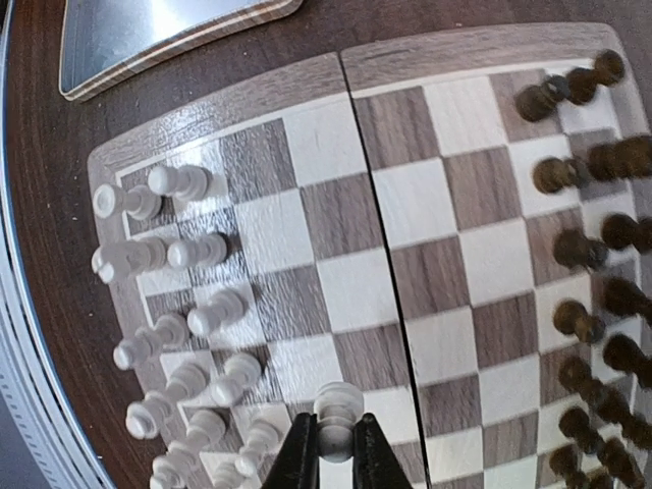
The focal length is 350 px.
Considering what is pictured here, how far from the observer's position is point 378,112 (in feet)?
0.427

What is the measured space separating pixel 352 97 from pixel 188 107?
0.245 ft

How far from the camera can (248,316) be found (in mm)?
146

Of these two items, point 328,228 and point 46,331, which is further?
point 46,331

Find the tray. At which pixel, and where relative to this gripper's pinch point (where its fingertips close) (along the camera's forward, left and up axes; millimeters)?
(133, 40), offset (74, 125, 180)

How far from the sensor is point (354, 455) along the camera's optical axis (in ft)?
0.255

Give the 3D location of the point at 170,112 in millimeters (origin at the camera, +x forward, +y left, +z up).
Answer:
(143, 75, 61)

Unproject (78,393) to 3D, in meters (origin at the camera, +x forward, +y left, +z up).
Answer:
(0.200, 0.195, -0.117)

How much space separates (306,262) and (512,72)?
11.9 cm

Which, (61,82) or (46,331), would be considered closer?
(61,82)

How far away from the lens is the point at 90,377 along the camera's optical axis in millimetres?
196

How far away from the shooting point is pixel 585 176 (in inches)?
3.84

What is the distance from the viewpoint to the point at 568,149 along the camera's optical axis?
120 mm

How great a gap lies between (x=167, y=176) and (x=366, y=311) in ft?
0.307

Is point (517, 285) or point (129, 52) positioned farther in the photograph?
point (129, 52)

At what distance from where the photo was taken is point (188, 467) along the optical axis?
117mm

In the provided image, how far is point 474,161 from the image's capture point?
127mm

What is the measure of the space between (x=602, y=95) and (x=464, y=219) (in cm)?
9.4
